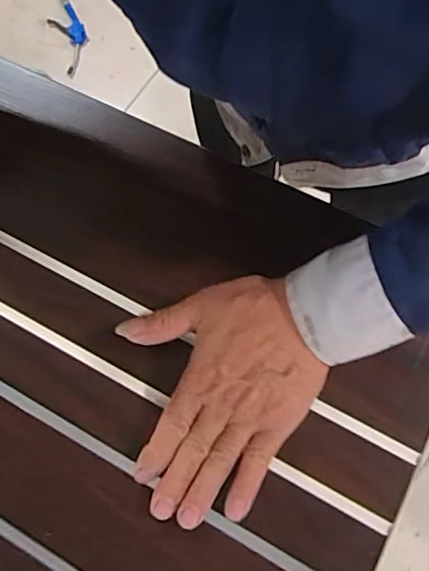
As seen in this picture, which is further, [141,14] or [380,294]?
[141,14]

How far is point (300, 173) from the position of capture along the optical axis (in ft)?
1.769

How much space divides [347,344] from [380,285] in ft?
0.150

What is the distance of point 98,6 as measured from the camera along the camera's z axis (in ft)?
5.217

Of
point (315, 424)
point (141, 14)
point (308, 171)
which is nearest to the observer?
point (141, 14)

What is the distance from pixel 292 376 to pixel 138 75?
4.421 ft

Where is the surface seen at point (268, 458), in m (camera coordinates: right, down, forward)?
(0.036, 0.115, 0.368)

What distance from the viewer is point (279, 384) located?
1.167 ft

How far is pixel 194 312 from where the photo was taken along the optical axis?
37.9 cm

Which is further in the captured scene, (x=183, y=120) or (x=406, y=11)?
(x=183, y=120)

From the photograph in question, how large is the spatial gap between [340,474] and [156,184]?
0.891ft

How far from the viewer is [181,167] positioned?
467mm

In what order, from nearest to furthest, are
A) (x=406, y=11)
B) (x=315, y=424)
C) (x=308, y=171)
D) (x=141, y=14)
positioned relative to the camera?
(x=406, y=11)
(x=141, y=14)
(x=315, y=424)
(x=308, y=171)

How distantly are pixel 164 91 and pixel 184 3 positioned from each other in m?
1.221

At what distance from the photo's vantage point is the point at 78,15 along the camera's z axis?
1567 millimetres

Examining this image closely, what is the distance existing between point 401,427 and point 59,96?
400 mm

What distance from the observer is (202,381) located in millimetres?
368

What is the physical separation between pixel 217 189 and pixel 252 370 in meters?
0.173

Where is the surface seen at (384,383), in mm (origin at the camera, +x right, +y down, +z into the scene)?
(125, 72, 400)

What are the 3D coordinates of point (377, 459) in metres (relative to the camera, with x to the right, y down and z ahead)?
(0.114, 0.121, 0.381)

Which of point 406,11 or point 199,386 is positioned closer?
point 406,11

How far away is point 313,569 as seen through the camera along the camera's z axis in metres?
0.365

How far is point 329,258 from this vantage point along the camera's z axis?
342mm
